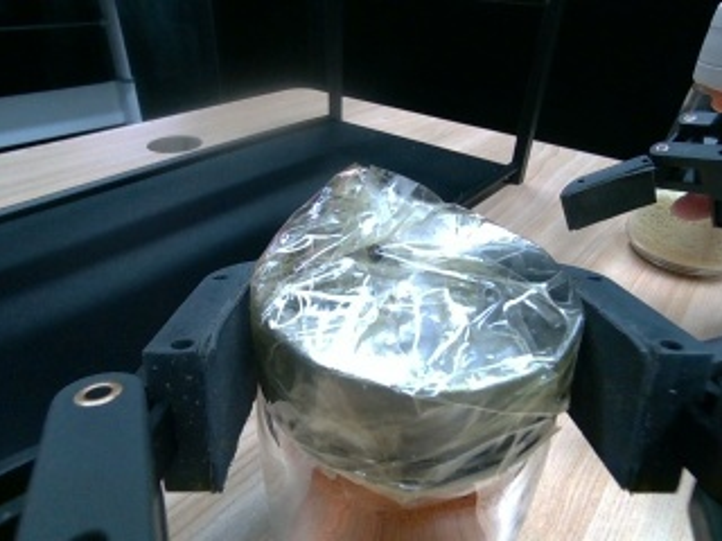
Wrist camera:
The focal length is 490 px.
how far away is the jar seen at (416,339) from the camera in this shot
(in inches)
~2.7 in
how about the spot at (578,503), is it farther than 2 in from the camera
yes
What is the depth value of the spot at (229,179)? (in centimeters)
~29.2 cm
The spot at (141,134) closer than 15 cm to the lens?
no
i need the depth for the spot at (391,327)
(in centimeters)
~6.9 cm
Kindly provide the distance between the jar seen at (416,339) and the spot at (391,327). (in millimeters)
~4 mm
